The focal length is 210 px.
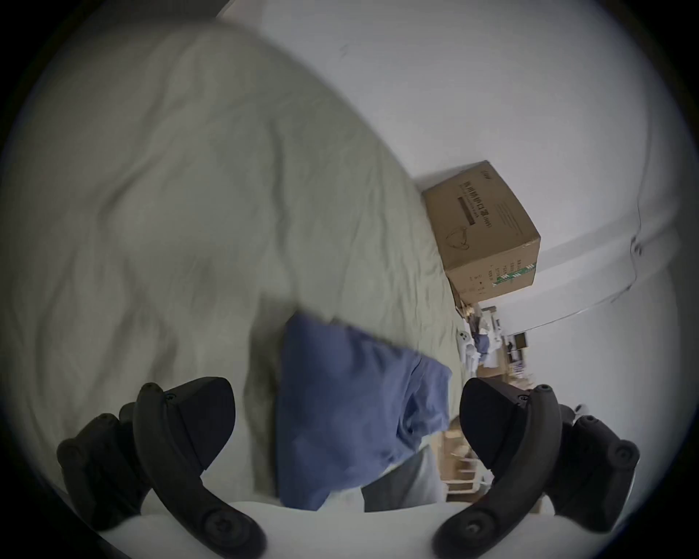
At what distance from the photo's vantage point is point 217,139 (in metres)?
0.16

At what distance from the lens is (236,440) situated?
9.9 centimetres

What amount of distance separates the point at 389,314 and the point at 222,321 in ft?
0.81

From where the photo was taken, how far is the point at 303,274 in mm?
205

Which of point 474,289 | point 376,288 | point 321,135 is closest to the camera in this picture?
point 376,288

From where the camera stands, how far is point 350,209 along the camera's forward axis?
1.081ft

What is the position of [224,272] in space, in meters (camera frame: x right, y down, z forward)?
(-0.095, -0.006, 0.139)

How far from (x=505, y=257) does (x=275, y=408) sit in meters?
1.01

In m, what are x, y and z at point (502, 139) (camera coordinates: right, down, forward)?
(0.861, -0.796, 0.773)

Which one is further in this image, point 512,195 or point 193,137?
point 512,195

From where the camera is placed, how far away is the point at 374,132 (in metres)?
0.80

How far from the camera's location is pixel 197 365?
0.10m

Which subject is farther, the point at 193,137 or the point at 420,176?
the point at 420,176

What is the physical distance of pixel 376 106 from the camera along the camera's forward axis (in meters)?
0.75

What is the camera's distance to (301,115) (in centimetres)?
31.8

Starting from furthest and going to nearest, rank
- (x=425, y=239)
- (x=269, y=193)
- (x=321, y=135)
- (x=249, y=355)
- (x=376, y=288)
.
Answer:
(x=425, y=239) → (x=321, y=135) → (x=376, y=288) → (x=269, y=193) → (x=249, y=355)

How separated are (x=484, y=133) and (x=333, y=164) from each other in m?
1.06

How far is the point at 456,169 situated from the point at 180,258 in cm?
135.0

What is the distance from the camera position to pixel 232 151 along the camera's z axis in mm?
172

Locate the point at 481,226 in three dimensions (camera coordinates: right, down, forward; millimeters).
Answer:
(634, -261, 845)

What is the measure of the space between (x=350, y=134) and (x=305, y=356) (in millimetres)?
596

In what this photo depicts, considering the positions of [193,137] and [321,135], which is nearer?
[193,137]

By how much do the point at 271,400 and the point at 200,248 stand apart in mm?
127
